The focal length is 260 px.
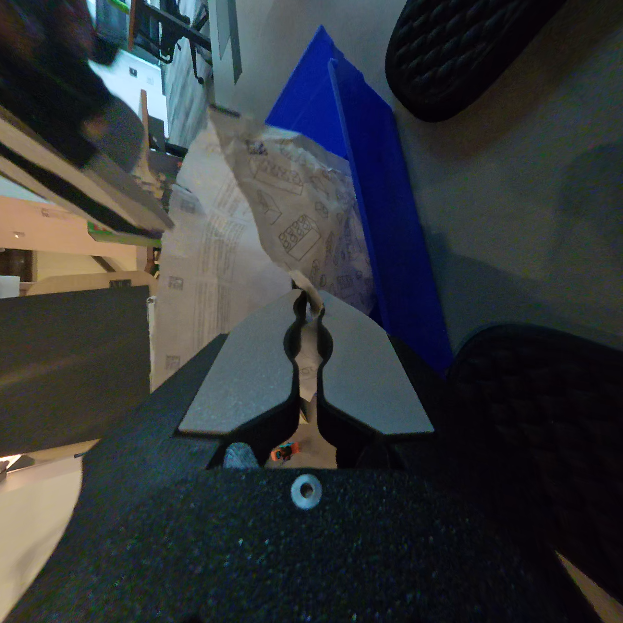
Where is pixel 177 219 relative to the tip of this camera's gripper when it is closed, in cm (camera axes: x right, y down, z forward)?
(-8.1, -4.7, 1.6)

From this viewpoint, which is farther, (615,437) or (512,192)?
(512,192)

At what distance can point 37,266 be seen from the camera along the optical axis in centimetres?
472.7

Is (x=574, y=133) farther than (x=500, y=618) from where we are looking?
Yes

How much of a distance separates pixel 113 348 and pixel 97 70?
6476 mm

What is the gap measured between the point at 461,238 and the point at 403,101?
0.480 ft

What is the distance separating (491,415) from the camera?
0.191 metres

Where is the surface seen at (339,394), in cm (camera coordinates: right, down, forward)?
(0.8, 2.3, 7.3)

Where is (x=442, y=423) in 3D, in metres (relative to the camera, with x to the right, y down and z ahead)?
(0.033, 0.028, 0.066)

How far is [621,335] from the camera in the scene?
0.153 m

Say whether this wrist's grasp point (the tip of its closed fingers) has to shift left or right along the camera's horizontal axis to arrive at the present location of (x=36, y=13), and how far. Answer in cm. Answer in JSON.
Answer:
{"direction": "left", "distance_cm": 11.1}

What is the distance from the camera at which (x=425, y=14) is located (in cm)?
22.0

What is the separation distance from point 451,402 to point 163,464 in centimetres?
7.3

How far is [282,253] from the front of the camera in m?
0.116

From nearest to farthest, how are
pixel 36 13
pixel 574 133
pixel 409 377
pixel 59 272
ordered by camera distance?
1. pixel 409 377
2. pixel 36 13
3. pixel 574 133
4. pixel 59 272

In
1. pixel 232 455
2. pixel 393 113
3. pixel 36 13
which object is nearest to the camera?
pixel 232 455

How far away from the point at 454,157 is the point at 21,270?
6.915 metres

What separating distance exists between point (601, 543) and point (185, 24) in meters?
3.784

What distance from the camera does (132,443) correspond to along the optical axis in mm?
60

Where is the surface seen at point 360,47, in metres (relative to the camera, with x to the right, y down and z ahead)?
(0.057, -0.306, 0.303)

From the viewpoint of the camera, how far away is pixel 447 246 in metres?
0.230

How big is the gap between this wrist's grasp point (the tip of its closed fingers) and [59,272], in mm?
6727

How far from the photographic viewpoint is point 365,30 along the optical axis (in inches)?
11.70

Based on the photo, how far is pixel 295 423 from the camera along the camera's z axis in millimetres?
77

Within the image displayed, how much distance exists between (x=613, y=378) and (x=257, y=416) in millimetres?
200

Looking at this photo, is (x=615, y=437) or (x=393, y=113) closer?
(x=615, y=437)

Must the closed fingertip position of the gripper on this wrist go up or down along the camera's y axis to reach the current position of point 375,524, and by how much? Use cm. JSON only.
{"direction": "down", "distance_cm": 4.6}
